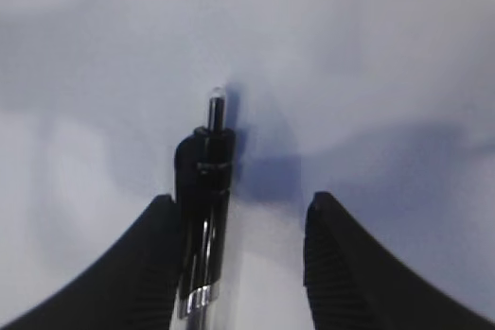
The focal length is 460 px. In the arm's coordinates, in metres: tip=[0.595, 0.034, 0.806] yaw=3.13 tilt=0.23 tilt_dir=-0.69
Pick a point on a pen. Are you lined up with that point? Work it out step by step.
Pen: at (203, 251)
Where the gripper would land: (244, 189)
Gap right in the picture: about -0.010 m
Gap up in the picture: about -0.014 m
Picture right, in the arm's axes = (cos(yaw), sin(yaw)) = (cos(3.13), sin(3.13)) = (-1.000, 0.012)
Picture up, in the arm's axes = (-sin(yaw), cos(yaw)) = (-0.012, -1.000)
Move = gap right * picture right + gap up * picture up = -0.010 * (-1.000, 0.012) + (-0.014) * (-0.012, -1.000) = (0.010, 0.014) m
Goal = tip + move = (0.595, 0.034) + (0.010, 0.014) = (0.605, 0.048) m
Distance to move = sqrt(0.010^2 + 0.014^2) = 0.017 m
Lined up (within 0.02 m)? 0.017 < 0.02, so yes
